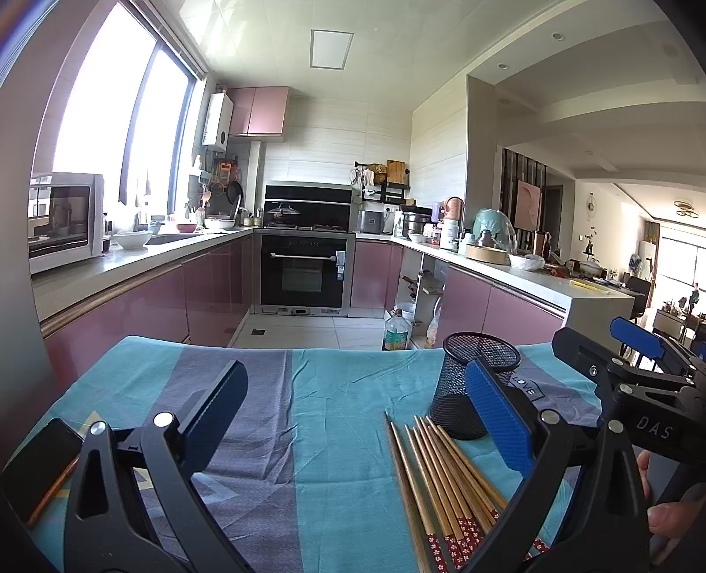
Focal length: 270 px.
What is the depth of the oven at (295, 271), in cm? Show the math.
True span ~ 84.7 cm
Edge pixels: (256, 270), (351, 274)
Span in pixels = sqrt((351 - 256)**2 + (274 - 270)**2) = 95 px
Distance = focal length * true span / span in pixels = 270 * 84.7 / 95 = 240.7 cm
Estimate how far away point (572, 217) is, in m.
3.419
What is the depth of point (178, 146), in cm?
167.8
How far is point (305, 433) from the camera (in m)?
0.238
